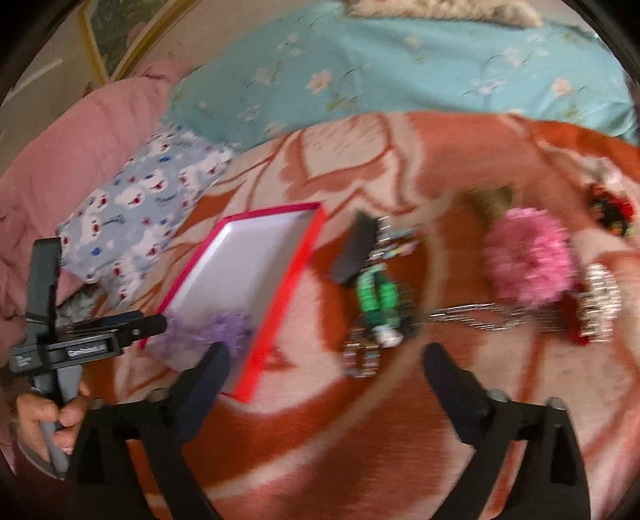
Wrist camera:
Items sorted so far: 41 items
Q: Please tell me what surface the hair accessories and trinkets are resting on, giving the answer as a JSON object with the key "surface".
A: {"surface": "orange and cream patterned blanket"}
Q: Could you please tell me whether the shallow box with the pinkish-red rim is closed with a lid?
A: No, it's open.
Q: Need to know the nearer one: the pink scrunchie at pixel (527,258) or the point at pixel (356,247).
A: The pink scrunchie
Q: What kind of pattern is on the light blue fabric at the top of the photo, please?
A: A floral print
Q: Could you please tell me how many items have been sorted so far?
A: So far, 41 items have been sorted.
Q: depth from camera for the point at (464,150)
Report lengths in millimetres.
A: 349 millimetres
